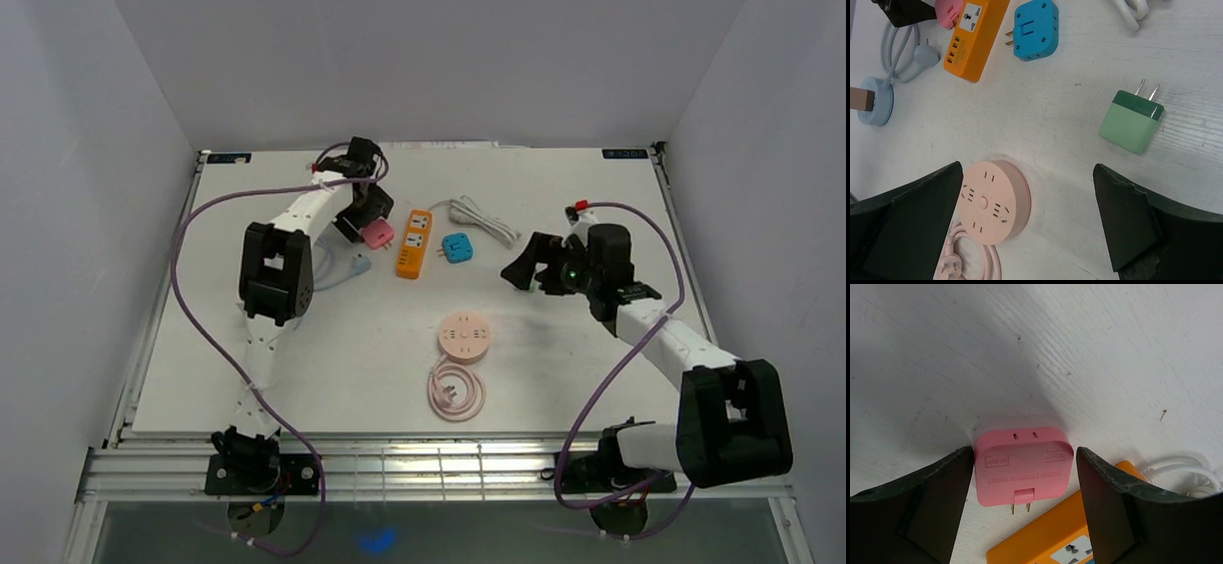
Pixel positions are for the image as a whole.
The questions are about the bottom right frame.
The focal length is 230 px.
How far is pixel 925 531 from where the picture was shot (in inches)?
3.37

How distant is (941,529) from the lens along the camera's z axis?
0.100m

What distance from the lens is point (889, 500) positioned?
65 mm

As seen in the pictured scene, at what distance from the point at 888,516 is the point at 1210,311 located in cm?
19.7

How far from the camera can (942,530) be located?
101 mm

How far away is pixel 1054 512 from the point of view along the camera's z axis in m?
0.197

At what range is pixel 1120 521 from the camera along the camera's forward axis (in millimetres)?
71

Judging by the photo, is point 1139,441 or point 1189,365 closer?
point 1189,365

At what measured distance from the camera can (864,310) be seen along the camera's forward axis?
0.103 meters

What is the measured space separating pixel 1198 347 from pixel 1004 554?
0.220 metres

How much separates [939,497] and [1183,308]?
0.170 metres

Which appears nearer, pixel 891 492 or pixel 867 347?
pixel 891 492

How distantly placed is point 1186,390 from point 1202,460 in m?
0.090

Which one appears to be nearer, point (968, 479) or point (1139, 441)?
point (968, 479)

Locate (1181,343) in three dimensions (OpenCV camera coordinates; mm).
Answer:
(98, -54, 148)

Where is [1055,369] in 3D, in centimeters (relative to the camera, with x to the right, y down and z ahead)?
(1.4, -3.4, 13.7)

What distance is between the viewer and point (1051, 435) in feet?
0.481
